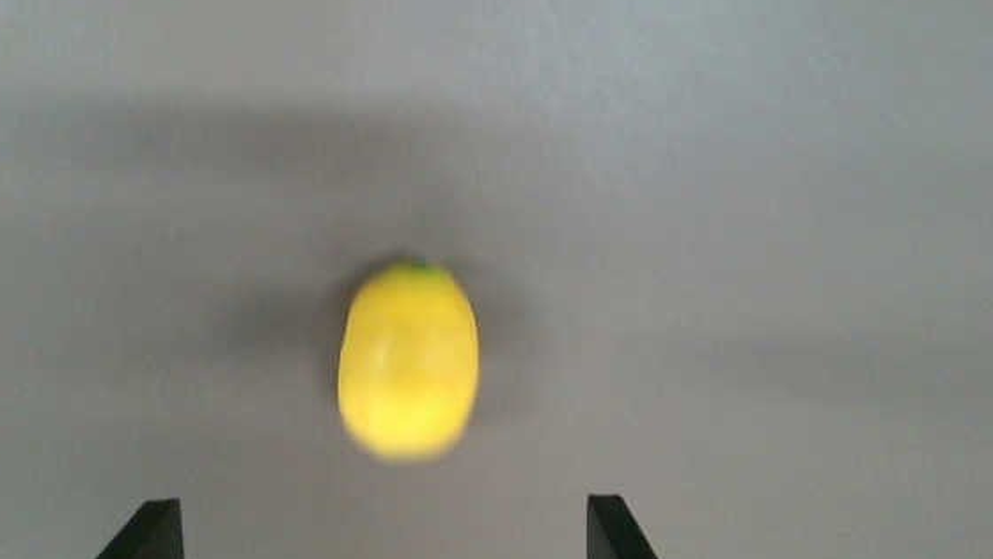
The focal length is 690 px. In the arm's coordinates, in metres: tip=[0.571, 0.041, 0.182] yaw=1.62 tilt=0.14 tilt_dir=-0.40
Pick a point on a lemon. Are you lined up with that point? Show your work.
Lemon: at (410, 362)
Spot straight below the gripper: (417, 337)
Offset right in the picture ≈ -0.003 m
Offset up in the picture ≈ -0.010 m
Picture right, in the arm's axes = (cos(yaw), sin(yaw)) = (cos(1.62), sin(1.62)) = (-0.049, 0.999)
Picture up, in the arm's axes = (-sin(yaw), cos(yaw)) = (-0.999, -0.049)
Move = offset right · picture right + offset up · picture up = -0.003 · (-0.049, 0.999) + (-0.010) · (-0.999, -0.049) = (0.010, -0.003) m
Target = tip + move = (0.571, 0.041) + (0.010, -0.003) = (0.581, 0.038) m
Length of the move = √(0.010² + (-0.003)²) = 0.010 m
Lined up (within 0.02 m)? 0.010 < 0.02, so yes
